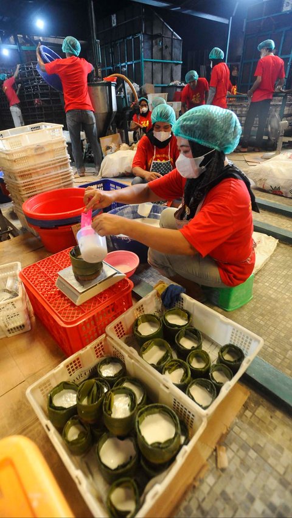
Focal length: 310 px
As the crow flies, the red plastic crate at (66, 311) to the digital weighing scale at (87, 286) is eleven centimetres.
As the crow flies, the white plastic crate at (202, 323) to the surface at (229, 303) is twenty-one centimetres.
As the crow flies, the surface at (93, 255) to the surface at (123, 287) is nineteen centimetres.
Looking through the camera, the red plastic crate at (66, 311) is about one hundred five centimetres away.
